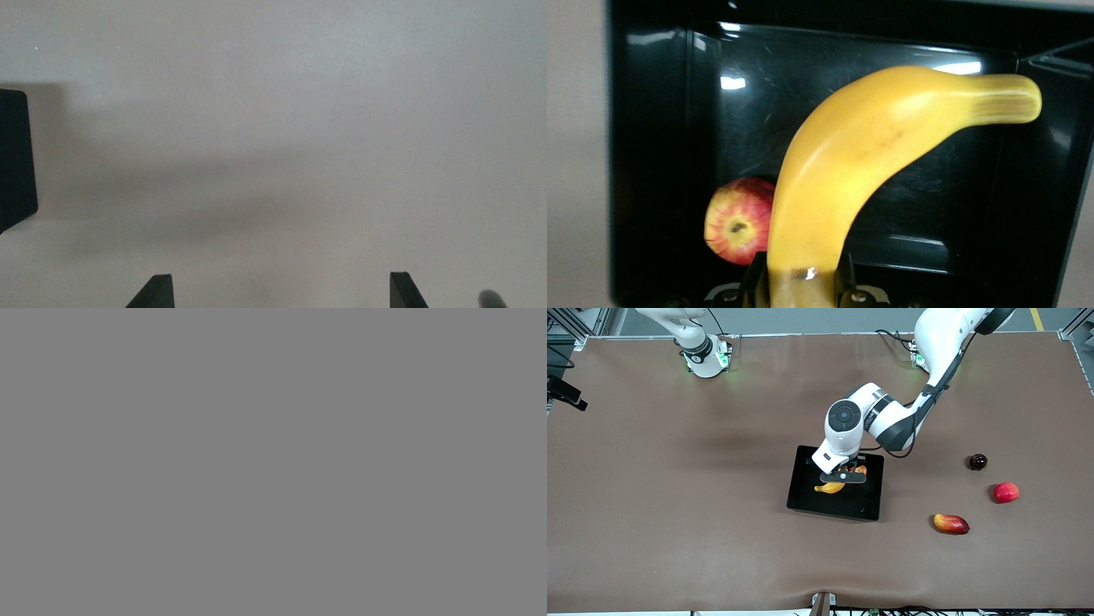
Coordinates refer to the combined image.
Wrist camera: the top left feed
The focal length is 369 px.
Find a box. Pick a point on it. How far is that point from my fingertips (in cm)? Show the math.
Where the fingertips would meet: pixel (281, 278), depth ≈ 16.4 cm
Box: pixel (14, 157), depth ≈ 60.1 cm
Forward = object depth − fingertip depth = 60.1 − 16.4 = 43.7 cm
Right of the fingertips ≈ -47.3 cm
Down from the fingertips ≈ -3.9 cm
Distance = √(forward² + right² + down²) = √(43.7² + (-47.3)² + (-3.9)²) = 64.5 cm
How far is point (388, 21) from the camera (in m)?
0.627
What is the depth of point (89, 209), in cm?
67.6
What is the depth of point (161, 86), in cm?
64.4
